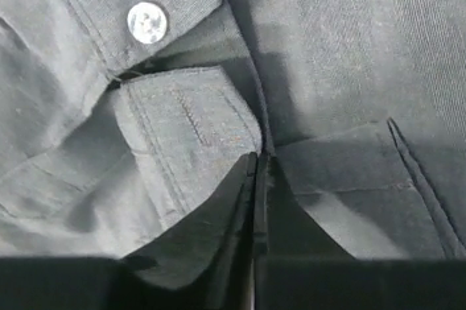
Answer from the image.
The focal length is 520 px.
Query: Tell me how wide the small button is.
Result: 0.5 inches
